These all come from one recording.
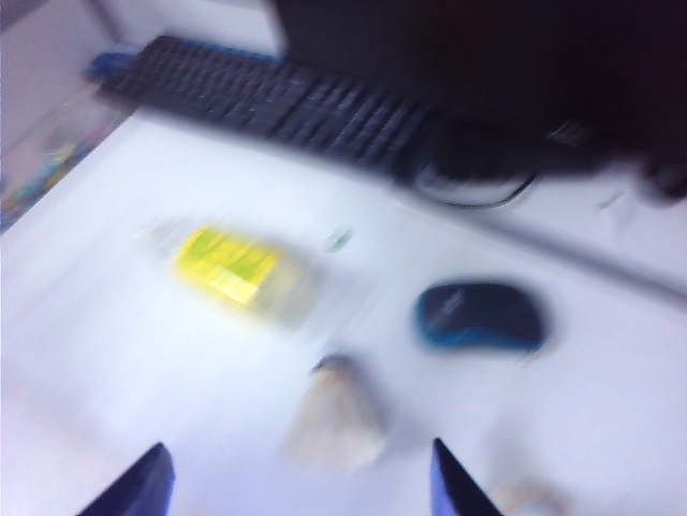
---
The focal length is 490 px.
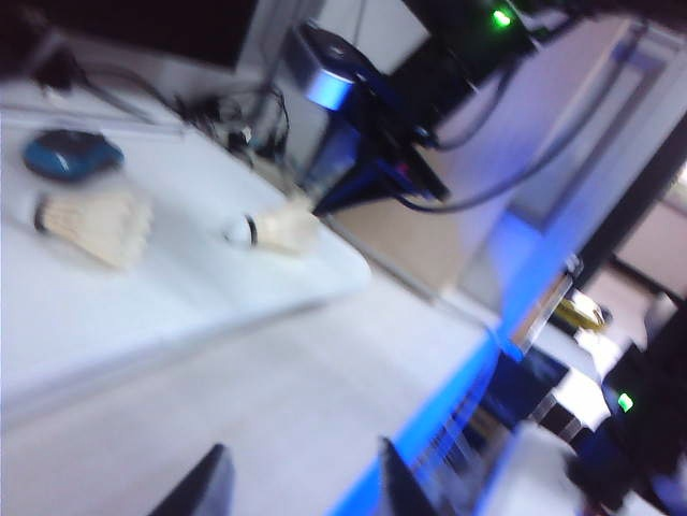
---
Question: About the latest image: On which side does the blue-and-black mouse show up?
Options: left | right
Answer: left

